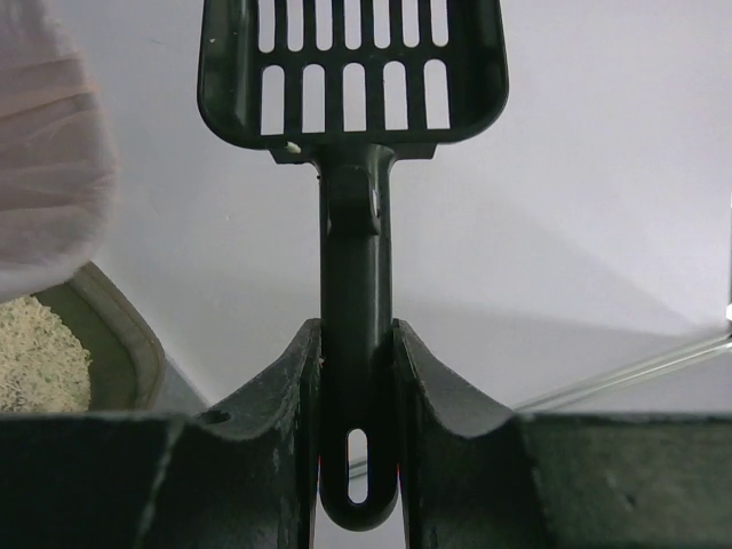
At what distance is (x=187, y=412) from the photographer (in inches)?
27.74

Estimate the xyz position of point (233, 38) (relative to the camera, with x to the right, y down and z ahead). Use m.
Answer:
(-0.047, -0.086, 0.160)

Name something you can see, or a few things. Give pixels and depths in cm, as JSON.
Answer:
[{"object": "litter box", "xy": [126, 344], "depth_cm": 51.4}]

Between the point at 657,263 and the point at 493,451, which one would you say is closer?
the point at 493,451

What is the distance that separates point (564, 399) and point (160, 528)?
0.967 metres

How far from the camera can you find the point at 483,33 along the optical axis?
0.152 meters

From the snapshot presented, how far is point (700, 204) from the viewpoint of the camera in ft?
2.343

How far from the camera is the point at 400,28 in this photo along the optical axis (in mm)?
164

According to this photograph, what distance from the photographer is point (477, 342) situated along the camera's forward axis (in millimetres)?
802

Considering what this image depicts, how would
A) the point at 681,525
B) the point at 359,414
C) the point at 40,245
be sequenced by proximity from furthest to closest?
the point at 40,245 > the point at 359,414 > the point at 681,525

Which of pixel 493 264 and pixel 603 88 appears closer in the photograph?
pixel 603 88

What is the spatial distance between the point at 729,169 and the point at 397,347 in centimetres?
81.5

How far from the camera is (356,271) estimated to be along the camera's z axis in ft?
0.433

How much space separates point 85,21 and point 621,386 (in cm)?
103.7

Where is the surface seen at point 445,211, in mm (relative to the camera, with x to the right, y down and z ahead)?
(121, -95, 665)

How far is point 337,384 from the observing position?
129 millimetres

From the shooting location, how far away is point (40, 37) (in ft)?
0.858

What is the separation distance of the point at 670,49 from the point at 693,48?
0.104 feet
